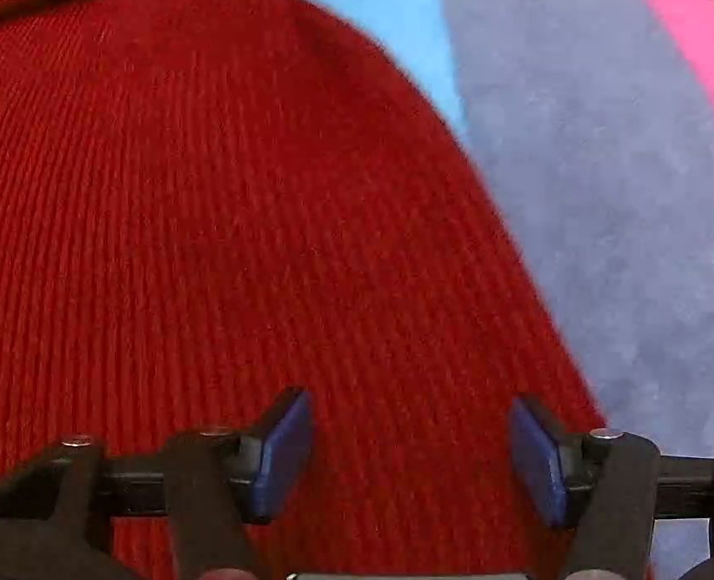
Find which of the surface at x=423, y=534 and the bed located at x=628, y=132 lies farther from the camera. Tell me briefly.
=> The bed located at x=628, y=132, by depth.
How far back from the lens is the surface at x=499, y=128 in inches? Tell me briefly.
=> Approximately 10.1 in.
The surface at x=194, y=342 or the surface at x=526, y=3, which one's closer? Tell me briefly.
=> Going with the surface at x=194, y=342.
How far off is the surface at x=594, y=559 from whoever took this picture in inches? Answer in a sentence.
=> Its depth is about 2.4 in.
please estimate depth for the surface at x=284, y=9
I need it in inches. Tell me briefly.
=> Maybe 10.2 in.
